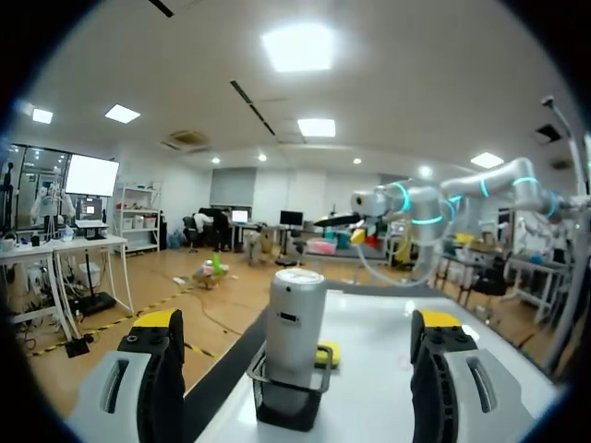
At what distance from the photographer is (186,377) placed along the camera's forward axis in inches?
31.56

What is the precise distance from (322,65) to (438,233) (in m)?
1.925

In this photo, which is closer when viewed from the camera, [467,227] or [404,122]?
[404,122]

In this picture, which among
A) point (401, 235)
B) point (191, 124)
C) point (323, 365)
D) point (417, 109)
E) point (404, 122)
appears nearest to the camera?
point (323, 365)

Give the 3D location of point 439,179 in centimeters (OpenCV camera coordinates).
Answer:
(373.7, -131.6, 418.8)

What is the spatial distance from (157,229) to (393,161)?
229.91 inches

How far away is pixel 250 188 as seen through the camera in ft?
16.677

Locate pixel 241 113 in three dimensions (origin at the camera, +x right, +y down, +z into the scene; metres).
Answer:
(-0.936, -1.828, 2.643)

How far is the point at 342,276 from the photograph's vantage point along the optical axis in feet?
10.706

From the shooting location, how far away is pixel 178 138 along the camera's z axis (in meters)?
3.311

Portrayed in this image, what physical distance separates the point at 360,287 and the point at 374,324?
29.8cm

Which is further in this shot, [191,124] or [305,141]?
[305,141]

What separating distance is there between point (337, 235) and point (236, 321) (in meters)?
1.322

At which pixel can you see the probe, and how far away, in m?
(293,318), 0.145 m

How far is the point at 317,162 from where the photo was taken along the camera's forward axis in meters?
4.808

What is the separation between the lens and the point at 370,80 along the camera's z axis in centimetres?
166.8

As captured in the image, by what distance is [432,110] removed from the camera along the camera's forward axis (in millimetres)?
1856

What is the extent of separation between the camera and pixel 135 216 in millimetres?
3174
